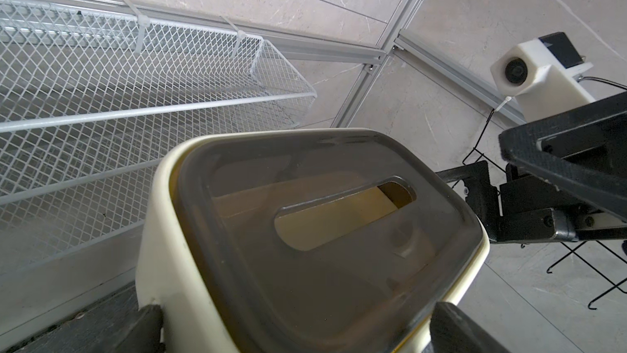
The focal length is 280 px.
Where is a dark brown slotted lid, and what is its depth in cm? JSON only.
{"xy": [411, 222], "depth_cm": 15.0}
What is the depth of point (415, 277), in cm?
12.0
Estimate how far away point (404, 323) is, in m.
0.097
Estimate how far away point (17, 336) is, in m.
0.379
